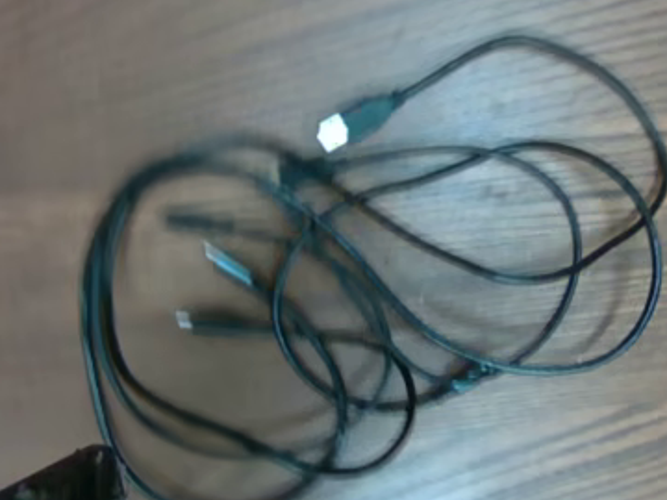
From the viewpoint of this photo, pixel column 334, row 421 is 0.342 m away.
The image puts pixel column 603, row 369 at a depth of 0.328 m.
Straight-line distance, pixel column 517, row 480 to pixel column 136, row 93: 0.302 m.
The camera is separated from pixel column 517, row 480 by 0.337 m.
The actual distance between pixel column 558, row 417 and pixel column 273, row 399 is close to 0.164 m.
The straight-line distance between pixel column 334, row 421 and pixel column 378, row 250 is 0.100 m.
